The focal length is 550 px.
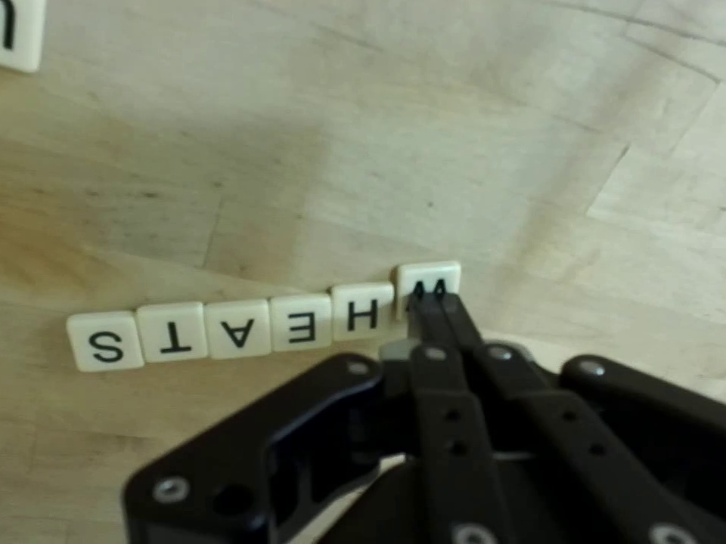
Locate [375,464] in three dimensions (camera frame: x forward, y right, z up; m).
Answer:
(0.125, 0.003, -0.043)

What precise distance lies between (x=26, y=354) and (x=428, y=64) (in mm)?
137

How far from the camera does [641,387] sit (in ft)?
0.378

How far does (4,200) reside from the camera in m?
0.131

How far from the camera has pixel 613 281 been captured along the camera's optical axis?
0.188 meters

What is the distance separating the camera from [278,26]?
0.408ft

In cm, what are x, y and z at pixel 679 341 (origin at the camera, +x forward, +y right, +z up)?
(21.1, 11.6, -2.5)

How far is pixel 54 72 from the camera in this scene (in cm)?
11.9

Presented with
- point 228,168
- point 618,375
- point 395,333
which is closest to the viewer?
point 618,375

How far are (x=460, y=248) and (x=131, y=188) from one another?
0.307 feet

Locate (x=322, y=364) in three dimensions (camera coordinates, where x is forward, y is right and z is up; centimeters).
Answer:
(12.1, -0.9, -2.0)

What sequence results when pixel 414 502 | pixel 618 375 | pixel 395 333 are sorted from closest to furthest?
pixel 414 502
pixel 618 375
pixel 395 333

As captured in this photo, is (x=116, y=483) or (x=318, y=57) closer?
(x=318, y=57)

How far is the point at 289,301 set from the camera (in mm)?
162

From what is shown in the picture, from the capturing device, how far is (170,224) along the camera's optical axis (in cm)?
14.4

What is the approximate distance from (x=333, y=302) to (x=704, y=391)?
16.3 centimetres

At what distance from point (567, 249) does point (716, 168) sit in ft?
0.158

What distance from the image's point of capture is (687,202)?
17.6 centimetres

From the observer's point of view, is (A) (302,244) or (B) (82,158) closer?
(B) (82,158)

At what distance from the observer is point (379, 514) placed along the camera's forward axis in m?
0.083

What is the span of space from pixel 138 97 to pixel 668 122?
0.462 ft

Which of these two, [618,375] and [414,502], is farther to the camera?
[618,375]

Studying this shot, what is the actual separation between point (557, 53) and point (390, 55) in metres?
0.043
